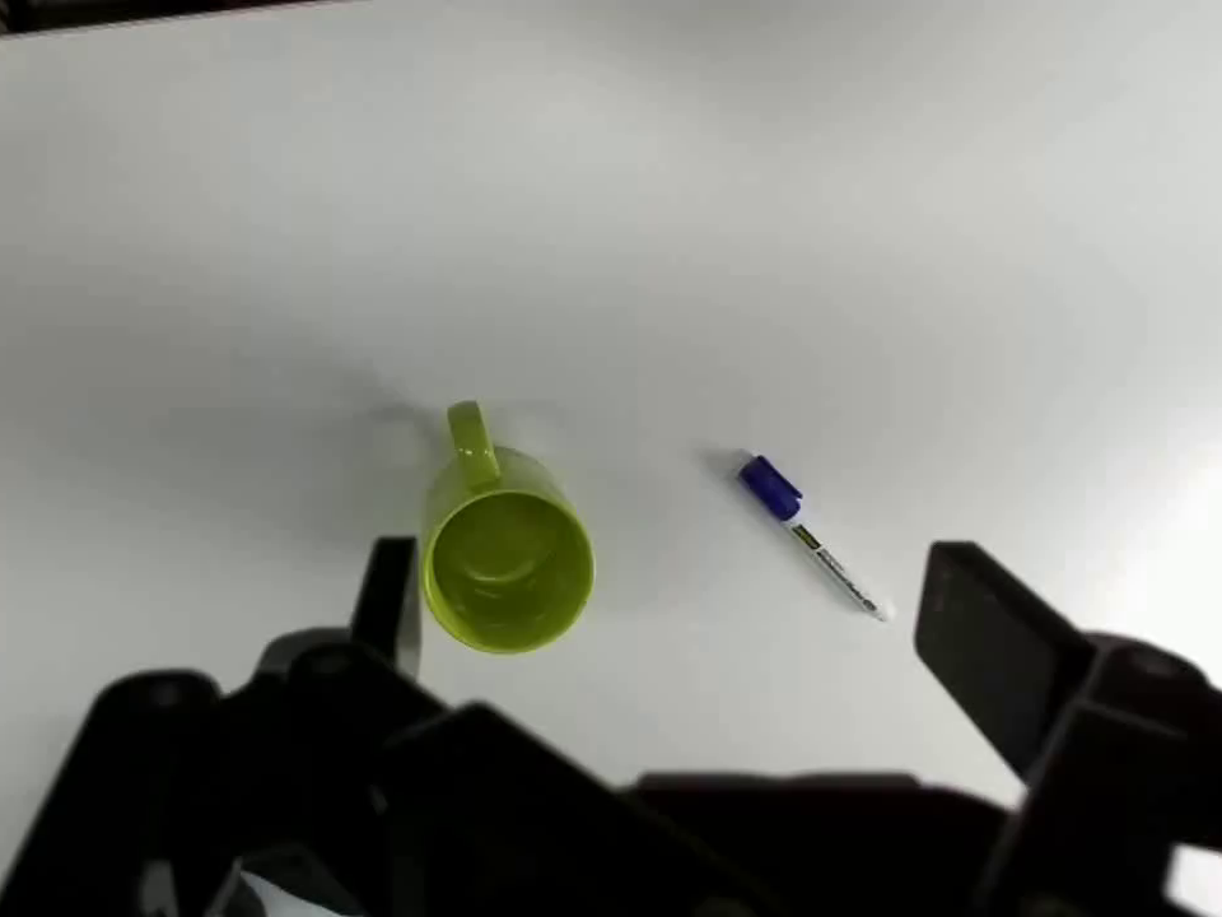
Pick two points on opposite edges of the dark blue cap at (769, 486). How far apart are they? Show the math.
Actual span ≈ 4.0 cm
Edge pixels: (747, 464), (795, 512)
Apparent span = √((795 − 747)² + (512 − 464)²) = 68 px
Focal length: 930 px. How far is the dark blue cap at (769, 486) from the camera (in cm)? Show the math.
Distance from the camera = focal length × actual span / apparent span = 930 × 4.0 / 68 = 54.7 cm
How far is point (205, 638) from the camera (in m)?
0.55
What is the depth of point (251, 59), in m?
0.48
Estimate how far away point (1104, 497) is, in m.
0.57
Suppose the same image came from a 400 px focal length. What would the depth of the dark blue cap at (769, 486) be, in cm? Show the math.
Distance from the camera = focal length × actual span / apparent span = 400 × 4.0 / 68 = 23.5 cm
